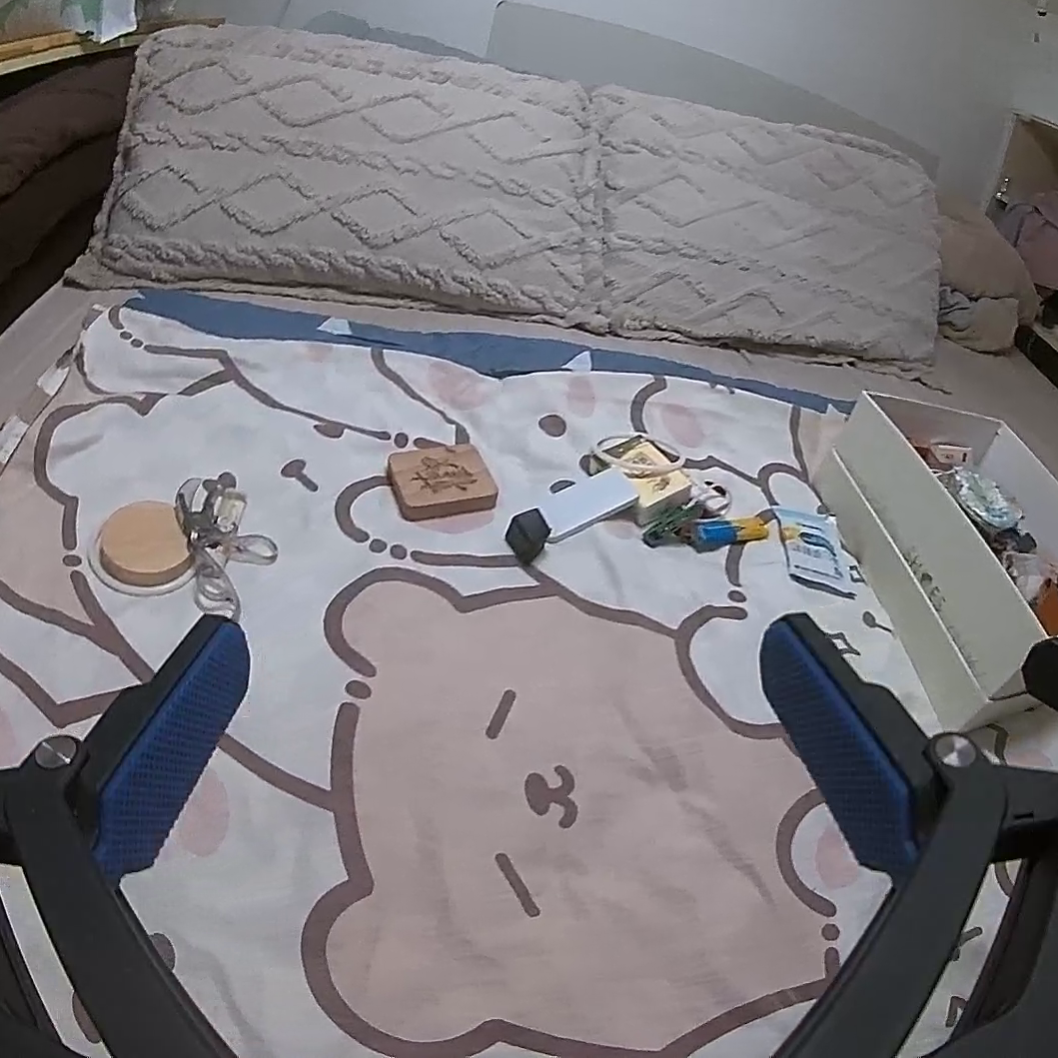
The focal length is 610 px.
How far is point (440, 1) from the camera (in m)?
0.98
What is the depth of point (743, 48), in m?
1.05
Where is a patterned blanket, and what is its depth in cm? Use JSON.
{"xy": [503, 807], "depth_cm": 27.8}
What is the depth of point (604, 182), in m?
0.83
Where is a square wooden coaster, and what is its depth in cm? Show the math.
Pixel: (436, 483)
Opposite edges: (393, 488), (490, 473)
Span in pixels = √((490 − 393)² + (488 − 473)²) = 98 px
Physical span ≈ 7.7 cm
Distance from the camera = focal length × physical span / span in pixels = 610 × 7.7 / 98 = 47.9 cm
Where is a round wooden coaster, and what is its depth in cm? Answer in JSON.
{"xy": [142, 541], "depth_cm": 34.6}
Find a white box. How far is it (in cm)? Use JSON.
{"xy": [963, 622], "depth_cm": 35.4}
